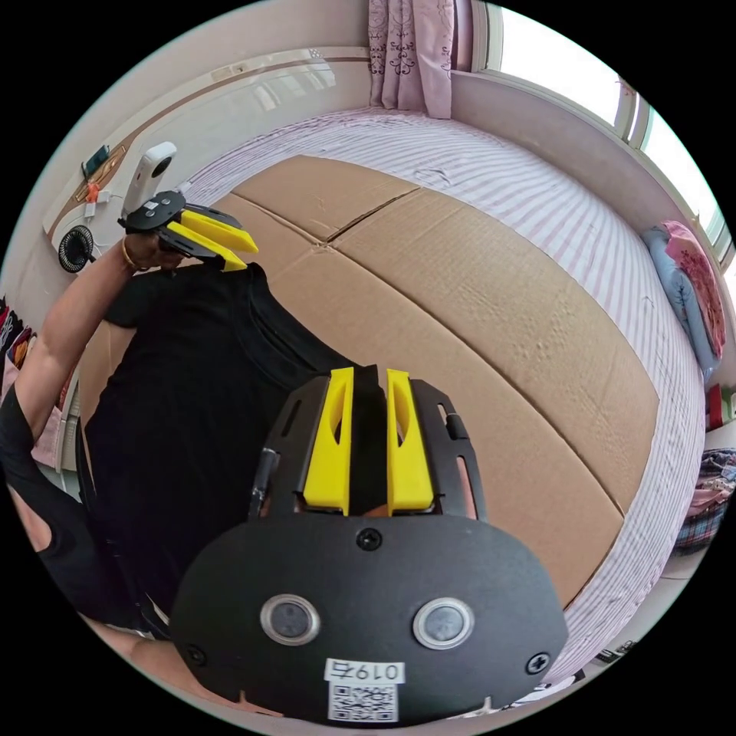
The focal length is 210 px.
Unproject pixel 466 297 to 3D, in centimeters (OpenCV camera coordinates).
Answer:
(15.1, -11.8, 30.3)

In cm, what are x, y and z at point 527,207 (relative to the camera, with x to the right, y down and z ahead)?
(47.2, -49.6, 42.2)

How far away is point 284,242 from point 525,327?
472mm

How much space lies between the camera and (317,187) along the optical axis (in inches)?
17.16

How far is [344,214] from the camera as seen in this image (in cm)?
38.5

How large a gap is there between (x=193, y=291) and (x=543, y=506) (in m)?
0.72

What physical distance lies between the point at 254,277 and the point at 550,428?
1.761 feet

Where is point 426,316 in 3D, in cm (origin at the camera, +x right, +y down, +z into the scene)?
(8.3, -8.2, 29.9)

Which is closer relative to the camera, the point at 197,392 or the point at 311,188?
the point at 197,392

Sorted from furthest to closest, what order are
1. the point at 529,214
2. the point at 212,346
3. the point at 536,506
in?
1. the point at 529,214
2. the point at 212,346
3. the point at 536,506

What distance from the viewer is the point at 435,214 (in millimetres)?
366

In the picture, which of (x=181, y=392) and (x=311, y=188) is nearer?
(x=181, y=392)

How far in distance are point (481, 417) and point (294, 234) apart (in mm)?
474

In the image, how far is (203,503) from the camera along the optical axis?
22.1cm

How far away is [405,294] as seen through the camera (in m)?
0.31

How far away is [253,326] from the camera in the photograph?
11.93 inches

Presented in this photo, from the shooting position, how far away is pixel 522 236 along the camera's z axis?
0.34 metres

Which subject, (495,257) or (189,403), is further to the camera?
(495,257)

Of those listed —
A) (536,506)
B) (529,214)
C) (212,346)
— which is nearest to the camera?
(536,506)

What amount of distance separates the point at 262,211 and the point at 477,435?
0.67 metres

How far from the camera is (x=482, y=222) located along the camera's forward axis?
351 mm

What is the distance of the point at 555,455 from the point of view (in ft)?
0.73

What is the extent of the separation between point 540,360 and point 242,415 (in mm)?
438
